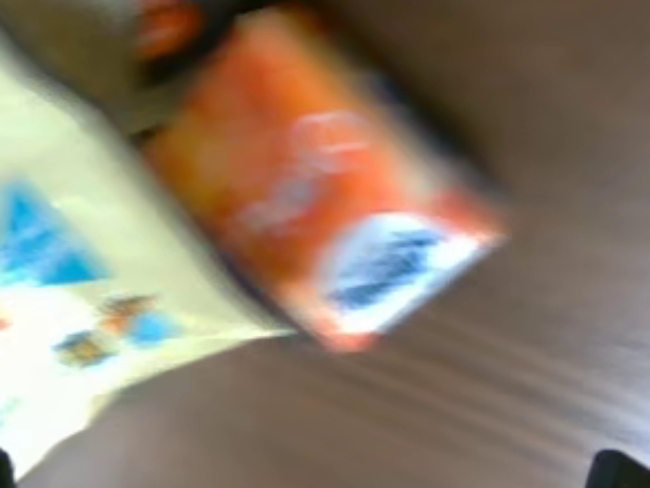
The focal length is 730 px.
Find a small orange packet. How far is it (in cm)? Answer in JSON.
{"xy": [335, 206], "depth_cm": 16.8}
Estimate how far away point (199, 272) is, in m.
0.177
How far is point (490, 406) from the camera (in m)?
0.212
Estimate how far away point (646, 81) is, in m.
0.159
